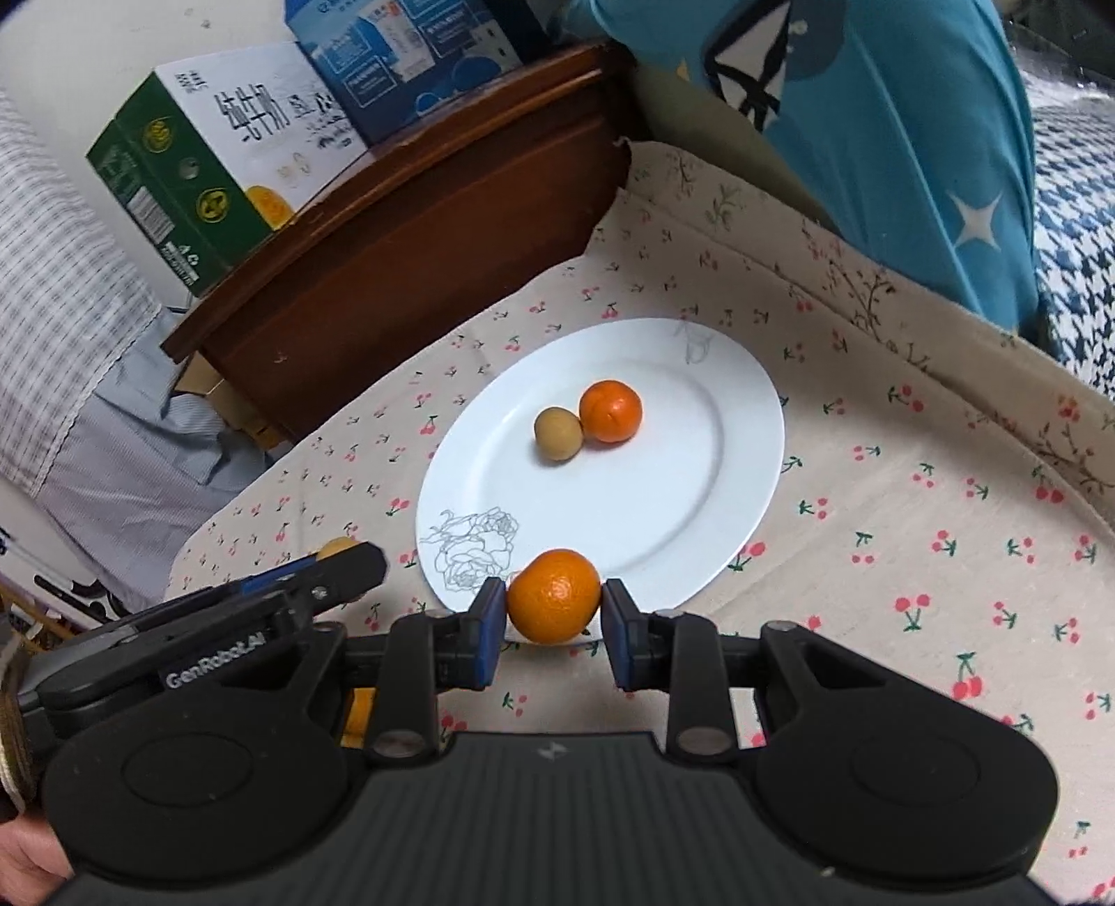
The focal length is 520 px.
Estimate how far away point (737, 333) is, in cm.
28.3
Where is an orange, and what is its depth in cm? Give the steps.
Pixel: (555, 596)
Edge pixels: (520, 631), (591, 564)
Span in pixels = √((591 - 520)² + (631 - 564)²) = 98 px
Real span ≈ 2.7 cm
Depth = focal length · real span / span in pixels = 520 · 2.7 / 98 = 14.3 cm
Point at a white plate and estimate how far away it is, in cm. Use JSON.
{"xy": [663, 507], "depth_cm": 23.5}
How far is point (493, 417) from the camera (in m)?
0.325
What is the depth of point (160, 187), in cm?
29.4
